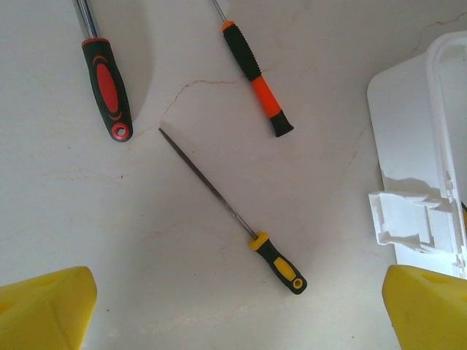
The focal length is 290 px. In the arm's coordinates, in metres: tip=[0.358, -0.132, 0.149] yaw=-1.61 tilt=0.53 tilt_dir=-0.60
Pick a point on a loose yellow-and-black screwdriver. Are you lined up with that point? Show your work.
Loose yellow-and-black screwdriver: pixel (278, 262)
Spot straight below the gripper: (187, 220)
Offset right in the image ≈ 0.068 m
Offset up in the image ≈ -0.035 m
Image right, in the arm's axes = (cos(yaw), sin(yaw)) = (cos(-1.61), sin(-1.61)) = (-0.039, -0.999)
Image up, in the arm's axes = (-sin(yaw), cos(yaw)) = (0.999, -0.039)
Move = offset right · image right + offset up · image up = 0.068 · (-0.039, -0.999) + (-0.035) · (0.999, -0.039) = (-0.038, -0.067) m
Target = tip + move = (0.358, -0.132) + (-0.038, -0.067) = (0.320, -0.199) m
Distance to move = √((-0.038)² + (-0.067)²) = 0.077 m
Lined up (within 0.02 m)? 0.077 ≥ 0.02, so no
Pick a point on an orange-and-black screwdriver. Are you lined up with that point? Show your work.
Orange-and-black screwdriver: pixel (259, 82)
Spot straight below the gripper: (187, 220)
Offset right in the image ≈ 0.054 m
Offset up in the image ≈ 0.105 m
Image right, in the arm's axes = (cos(yaw), sin(yaw)) = (cos(-1.61), sin(-1.61)) = (-0.039, -0.999)
Image up, in the arm's axes = (-sin(yaw), cos(yaw)) = (0.999, -0.039)
Move = offset right · image right + offset up · image up = 0.054 · (-0.039, -0.999) + 0.105 · (0.999, -0.039) = (0.103, -0.058) m
Target = tip + move = (0.358, -0.132) + (0.103, -0.058) = (0.461, -0.190) m
Distance to move = √(0.103² + (-0.058)²) = 0.118 m
Lined up (within 0.02 m)? 0.118 ≥ 0.02, so no
